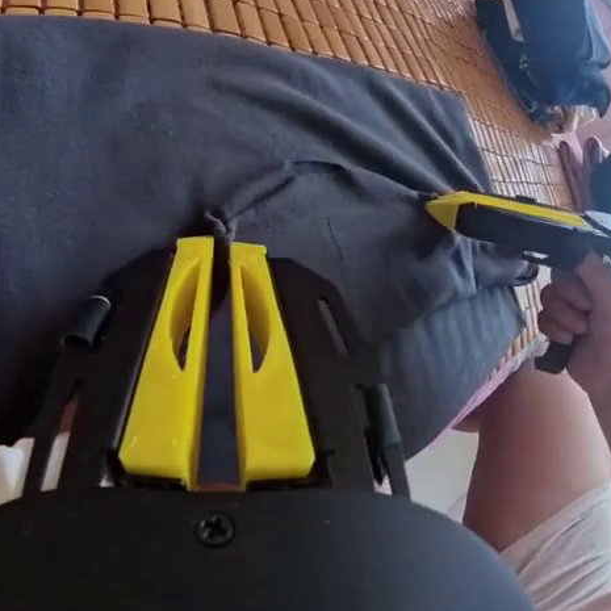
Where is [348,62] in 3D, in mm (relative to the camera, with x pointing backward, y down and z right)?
(-306, -229, 51)

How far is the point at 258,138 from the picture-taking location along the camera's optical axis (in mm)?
220

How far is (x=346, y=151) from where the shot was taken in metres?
0.266

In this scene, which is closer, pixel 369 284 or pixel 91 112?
pixel 91 112

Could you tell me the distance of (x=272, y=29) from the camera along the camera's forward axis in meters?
0.253

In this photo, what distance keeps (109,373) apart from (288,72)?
0.823 feet

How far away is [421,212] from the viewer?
301mm

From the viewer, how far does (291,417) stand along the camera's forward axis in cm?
7.5

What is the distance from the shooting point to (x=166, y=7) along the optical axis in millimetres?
195

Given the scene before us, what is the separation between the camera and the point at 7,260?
0.126 meters

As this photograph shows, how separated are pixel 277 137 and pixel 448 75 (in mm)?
361

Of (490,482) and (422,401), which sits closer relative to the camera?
(422,401)

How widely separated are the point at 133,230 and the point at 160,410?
12.9 cm

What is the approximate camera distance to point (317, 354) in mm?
87

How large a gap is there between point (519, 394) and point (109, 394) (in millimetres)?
556

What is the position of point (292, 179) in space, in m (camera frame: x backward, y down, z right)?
(-0.230, -0.081, -0.007)

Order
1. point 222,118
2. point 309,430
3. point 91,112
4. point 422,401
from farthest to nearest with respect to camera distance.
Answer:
1. point 422,401
2. point 222,118
3. point 91,112
4. point 309,430

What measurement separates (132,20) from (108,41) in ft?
0.140

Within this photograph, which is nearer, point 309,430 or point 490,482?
point 309,430

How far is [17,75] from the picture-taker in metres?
0.122

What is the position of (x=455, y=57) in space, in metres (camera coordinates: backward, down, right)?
(-0.476, -0.369, 0.255)

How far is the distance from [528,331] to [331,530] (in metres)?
0.497

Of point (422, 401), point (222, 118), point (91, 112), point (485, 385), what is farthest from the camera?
point (485, 385)
